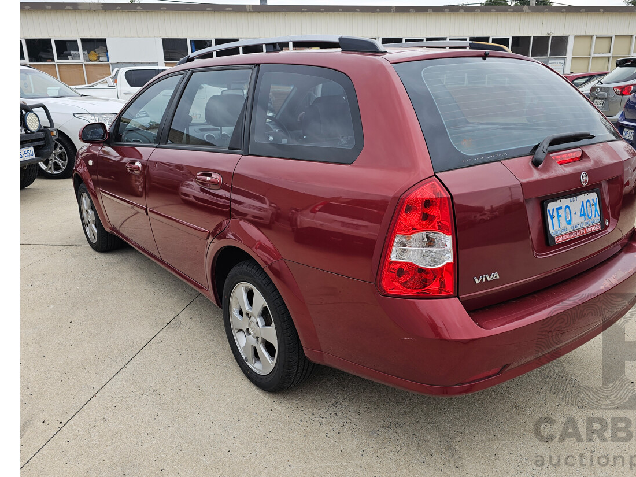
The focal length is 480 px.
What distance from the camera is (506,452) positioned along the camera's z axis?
2.01 metres

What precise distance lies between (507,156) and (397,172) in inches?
17.7

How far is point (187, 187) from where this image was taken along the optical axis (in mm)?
2683

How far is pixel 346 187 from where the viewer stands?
1.82 m

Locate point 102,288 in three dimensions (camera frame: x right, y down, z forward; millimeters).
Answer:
(-1654, 387, 3802)

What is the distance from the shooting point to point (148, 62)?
64.6 feet

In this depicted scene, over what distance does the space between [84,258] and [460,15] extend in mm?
20606

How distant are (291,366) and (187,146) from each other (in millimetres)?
1389

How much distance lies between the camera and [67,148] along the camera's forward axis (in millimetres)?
7674

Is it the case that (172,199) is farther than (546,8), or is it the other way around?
(546,8)

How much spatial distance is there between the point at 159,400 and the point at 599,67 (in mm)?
25126

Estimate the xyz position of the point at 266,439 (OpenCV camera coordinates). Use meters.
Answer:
(-0.23, 0.89, 2.16)

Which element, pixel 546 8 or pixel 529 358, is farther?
pixel 546 8

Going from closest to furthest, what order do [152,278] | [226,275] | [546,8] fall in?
[226,275] → [152,278] → [546,8]

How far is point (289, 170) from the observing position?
2064 mm

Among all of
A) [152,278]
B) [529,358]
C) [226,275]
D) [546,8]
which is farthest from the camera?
[546,8]

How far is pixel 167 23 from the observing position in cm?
1952

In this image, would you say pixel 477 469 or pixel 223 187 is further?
pixel 223 187

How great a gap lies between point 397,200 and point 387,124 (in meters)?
0.33

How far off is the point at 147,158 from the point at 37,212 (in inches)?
149

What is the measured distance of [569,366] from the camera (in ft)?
8.37

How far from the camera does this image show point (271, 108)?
2.33 metres

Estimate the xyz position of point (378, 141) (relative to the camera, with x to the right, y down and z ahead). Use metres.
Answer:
(0.23, -0.36, 1.79)
